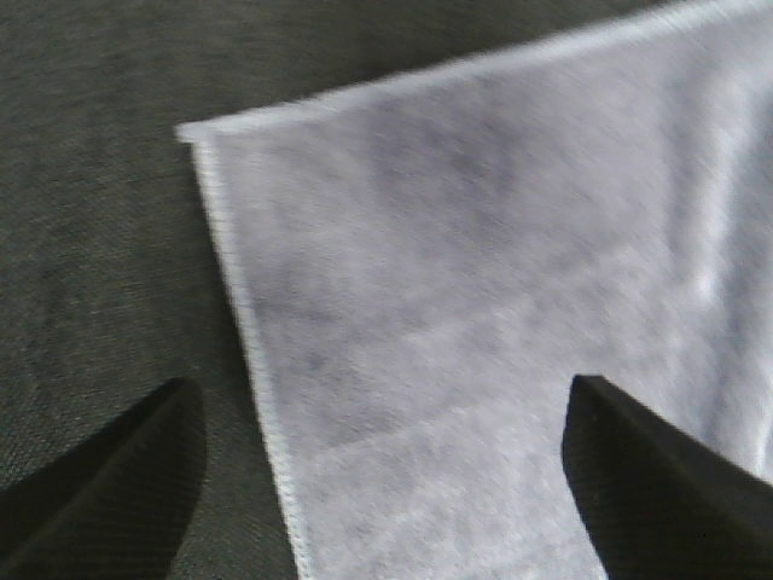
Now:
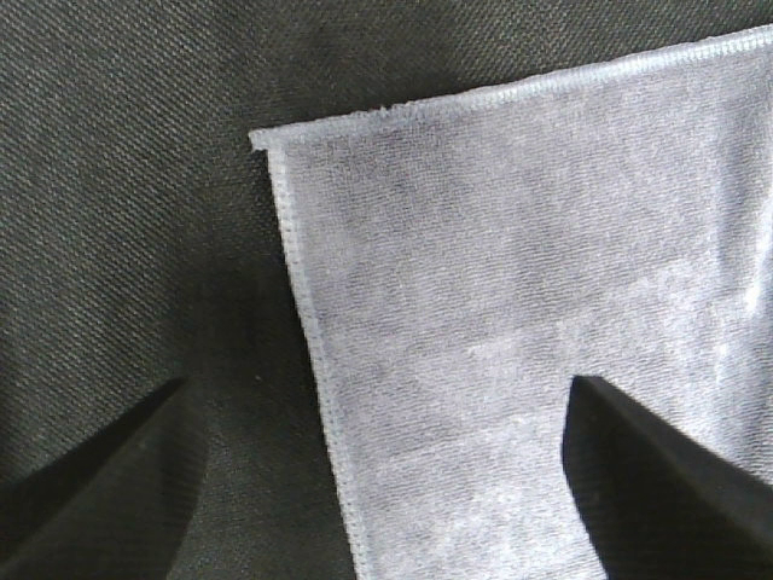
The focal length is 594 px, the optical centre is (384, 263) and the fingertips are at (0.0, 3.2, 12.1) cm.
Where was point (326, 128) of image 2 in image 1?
[255, 120]
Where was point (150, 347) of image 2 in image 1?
[90, 334]
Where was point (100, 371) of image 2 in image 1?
[43, 358]
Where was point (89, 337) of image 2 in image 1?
[32, 326]
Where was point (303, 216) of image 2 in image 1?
[235, 207]
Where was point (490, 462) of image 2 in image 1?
[432, 455]
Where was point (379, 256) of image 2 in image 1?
[313, 247]
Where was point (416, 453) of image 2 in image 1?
[355, 445]
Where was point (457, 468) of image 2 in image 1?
[398, 461]
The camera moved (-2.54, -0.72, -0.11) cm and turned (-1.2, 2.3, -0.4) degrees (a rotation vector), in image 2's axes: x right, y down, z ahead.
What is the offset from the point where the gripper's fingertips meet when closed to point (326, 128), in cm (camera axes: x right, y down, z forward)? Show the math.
In image 1: (255, 120)
Lens distortion: small
With the camera's turn undone = (255, 120) rotated by (1.2, -2.3, 0.4) degrees = (230, 104)
Shift in x = 230 − 326 = -96 px
Pixels from centre = 230 − 384 = -154 px
Depth = (focal length × move right − pixels from centre × move ahead) ÷ shift = (594 × (-2.54) − (-154) × (-0.11)) ÷ (-96) = (-1508.76 − 16.94) ÷ (-96) = -1525.7 ÷ (-96) = 15.9 cm
Right of the camera = (x − centre x) × depth ÷ focal length = (326 − 384) × 15.9 ÷ 594 = -1.6 cm
Down from the camera = (y − centre y) × depth ÷ focal length = (128 − 263) × 15.9 ÷ 594 = -3.6 cm
Offset = (right, down, depth) − fingertips = (-1.6, -3.6, 15.9) − (0.0, 3.2, 12.1) = (-1.6, -6.8, 3.8) cm
Would the fingertips close on that exact spot? no
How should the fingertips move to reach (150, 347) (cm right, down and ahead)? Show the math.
In image 1: (90, 334)
Lens distortion: small
With the camera's turn undone = (90, 334) rotated by (1.2, -2.3, 0.4) degrees = (60, 321)
Shift in x = 60 − 150 = -90 px
Pixels from centre = 60 − 384 = -324 px
Depth = (focal length × move right − pixels from centre × move ahead) ÷ shift = (594 × (-2.54) − (-324) × (-0.11)) ÷ (-90) = (-1508.76 − 35.64) ÷ (-90) = -1544.4 ÷ (-90) = 17.2 cm
Right of the camera = (x − centre x) × depth ÷ focal length = (150 − 384) × 17.2 ÷ 594 = -6.8 cm
Down from the camera = (y − centre y) × depth ÷ focal length = (347 − 263) × 17.2 ÷ 594 = 2.4 cm
Offset = (right, down, depth) − fingertips = (-6.8, 2.4, 17.2) − (0.0, 3.2, 12.1) = (-6.8, -0.8, 5.1) cm
Would the fingertips close on that exact spot? no
